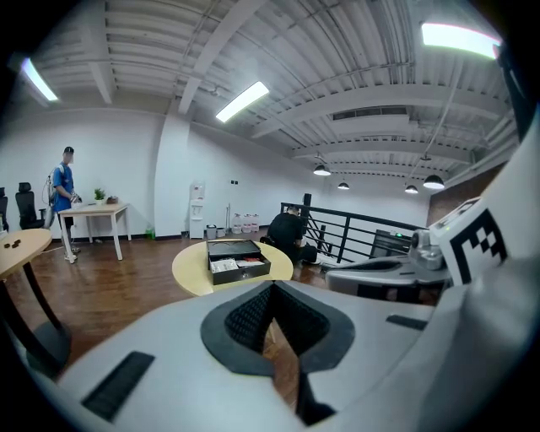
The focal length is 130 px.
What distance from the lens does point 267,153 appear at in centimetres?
375.9

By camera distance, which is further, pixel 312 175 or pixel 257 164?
pixel 312 175

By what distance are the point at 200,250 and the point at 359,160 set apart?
5684 mm

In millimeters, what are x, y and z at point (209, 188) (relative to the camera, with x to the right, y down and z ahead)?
(-1488, -691, 2827)

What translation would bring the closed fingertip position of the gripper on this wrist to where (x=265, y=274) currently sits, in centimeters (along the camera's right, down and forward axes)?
(-3.7, 19.0, 40.6)

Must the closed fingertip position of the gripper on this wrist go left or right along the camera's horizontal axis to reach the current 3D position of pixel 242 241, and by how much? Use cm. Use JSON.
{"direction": "left", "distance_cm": 17.0}

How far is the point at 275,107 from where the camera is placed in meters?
2.19

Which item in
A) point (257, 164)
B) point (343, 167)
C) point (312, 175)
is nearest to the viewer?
point (257, 164)

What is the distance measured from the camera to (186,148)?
2.14 m

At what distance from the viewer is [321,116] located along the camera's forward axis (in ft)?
7.52

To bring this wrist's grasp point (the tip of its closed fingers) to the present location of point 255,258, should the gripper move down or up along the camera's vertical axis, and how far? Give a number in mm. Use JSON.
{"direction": "down", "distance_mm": 141}

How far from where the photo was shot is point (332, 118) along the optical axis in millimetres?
2146

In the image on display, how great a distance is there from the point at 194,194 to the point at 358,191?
6293 mm

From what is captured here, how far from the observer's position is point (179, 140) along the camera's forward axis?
2.00 m

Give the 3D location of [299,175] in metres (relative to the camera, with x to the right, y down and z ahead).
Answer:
(1.129, -1.727, 4.974)

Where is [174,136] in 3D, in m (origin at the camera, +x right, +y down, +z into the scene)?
(-1.933, -1.609, 1.900)

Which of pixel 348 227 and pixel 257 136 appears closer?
pixel 348 227

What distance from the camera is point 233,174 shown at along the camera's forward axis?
3176 millimetres

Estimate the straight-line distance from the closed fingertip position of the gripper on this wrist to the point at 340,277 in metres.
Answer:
0.07

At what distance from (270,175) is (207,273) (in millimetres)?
3898

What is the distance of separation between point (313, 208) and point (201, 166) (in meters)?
2.59

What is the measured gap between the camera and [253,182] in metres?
3.65

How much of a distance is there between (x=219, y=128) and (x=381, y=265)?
143.12 inches

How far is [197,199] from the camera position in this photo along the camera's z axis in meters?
2.50

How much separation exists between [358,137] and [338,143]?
1.963ft

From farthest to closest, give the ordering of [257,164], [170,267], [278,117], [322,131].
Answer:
1. [257,164]
2. [322,131]
3. [278,117]
4. [170,267]

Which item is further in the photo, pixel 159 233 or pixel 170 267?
pixel 159 233
